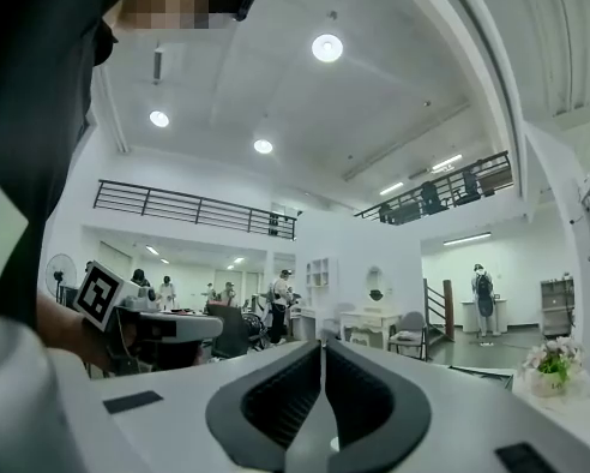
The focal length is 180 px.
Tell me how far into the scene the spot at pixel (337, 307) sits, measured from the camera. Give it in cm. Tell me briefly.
The depth of the spot at pixel (337, 307) is 350.0 centimeters.
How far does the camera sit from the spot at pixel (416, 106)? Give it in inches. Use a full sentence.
The estimated depth of the spot at pixel (416, 106) from the camera is 148.7 inches.
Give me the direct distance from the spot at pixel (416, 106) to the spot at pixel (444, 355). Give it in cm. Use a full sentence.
The actual distance between the spot at pixel (416, 106) and the spot at pixel (444, 355) is close to 595.6 centimeters.
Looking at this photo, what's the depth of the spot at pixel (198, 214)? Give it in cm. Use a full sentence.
The camera is separated from the spot at pixel (198, 214) by 516.3 centimeters.
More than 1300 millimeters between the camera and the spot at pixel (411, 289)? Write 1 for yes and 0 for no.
1
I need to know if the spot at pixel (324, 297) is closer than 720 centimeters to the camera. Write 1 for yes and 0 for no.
1
